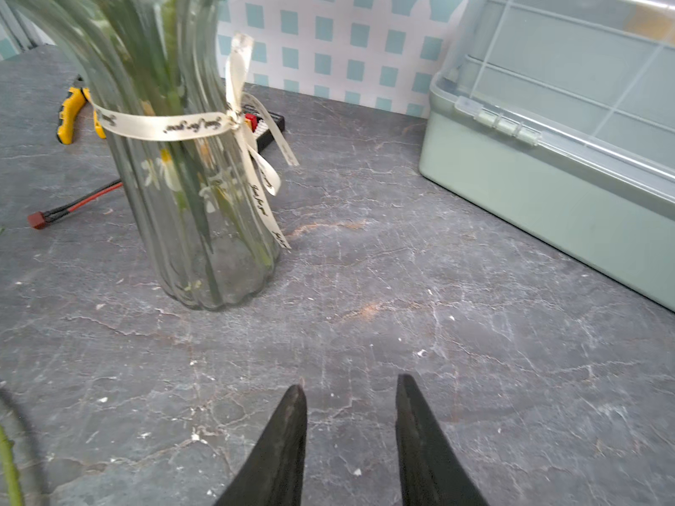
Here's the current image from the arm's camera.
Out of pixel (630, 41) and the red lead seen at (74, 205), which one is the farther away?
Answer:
red lead seen at (74, 205)
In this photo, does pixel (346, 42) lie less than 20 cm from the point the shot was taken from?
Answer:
No.
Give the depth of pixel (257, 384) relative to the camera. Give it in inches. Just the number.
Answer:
8.7
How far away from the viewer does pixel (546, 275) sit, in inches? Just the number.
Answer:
12.0
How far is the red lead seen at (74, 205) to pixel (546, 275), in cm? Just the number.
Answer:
50.5
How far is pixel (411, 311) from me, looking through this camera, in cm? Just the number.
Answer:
26.7
